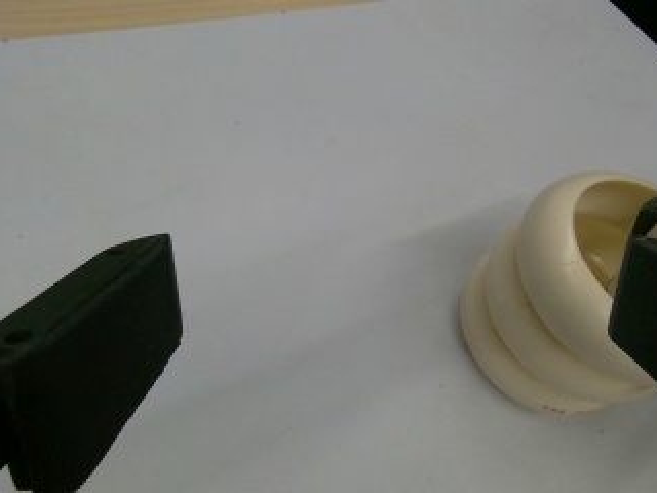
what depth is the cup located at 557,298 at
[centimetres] Around 17.3 cm.
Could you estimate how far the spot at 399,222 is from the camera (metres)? The camera is 0.288 m from the spot at 399,222.
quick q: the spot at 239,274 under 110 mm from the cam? No.
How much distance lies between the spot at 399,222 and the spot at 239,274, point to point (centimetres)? I get 10.6 cm.
